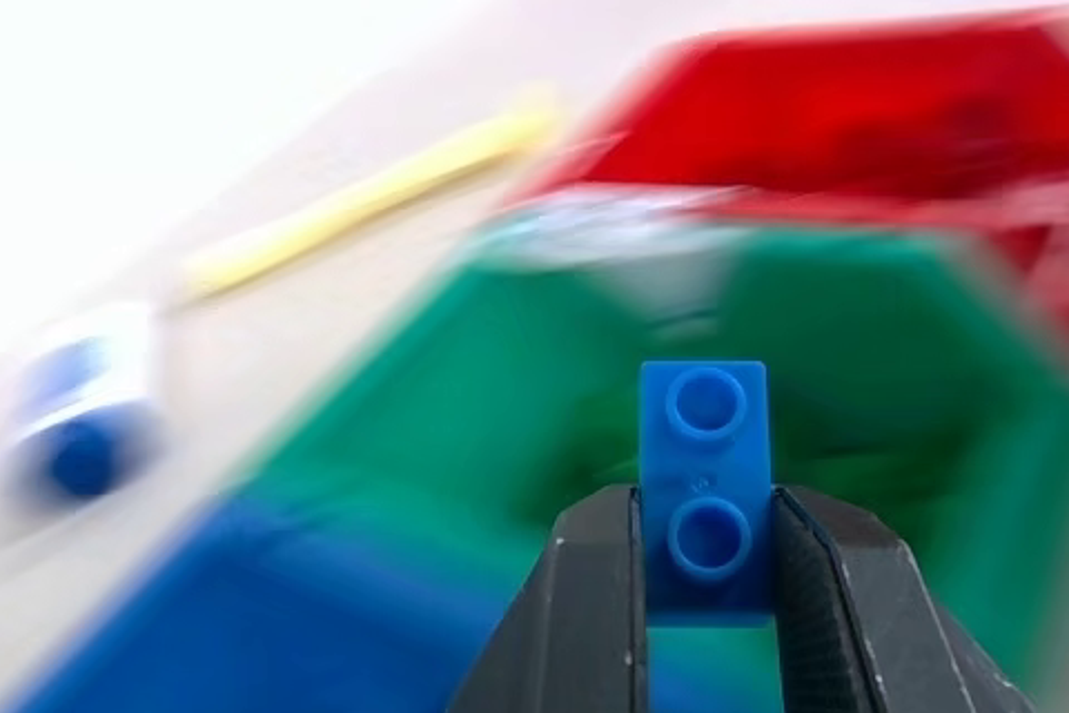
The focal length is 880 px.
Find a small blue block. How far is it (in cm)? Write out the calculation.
Pixel: (707, 486)
Endpoints: (705, 362), (705, 622)
Apparent size = 622 - 362 = 260 px
Physical size ≈ 2.9 cm
Distance = focal length · physical size / apparent size = 880 · 2.9 / 260 = 9.8 cm
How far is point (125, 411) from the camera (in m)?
0.416
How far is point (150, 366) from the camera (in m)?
0.481
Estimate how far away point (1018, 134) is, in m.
0.300
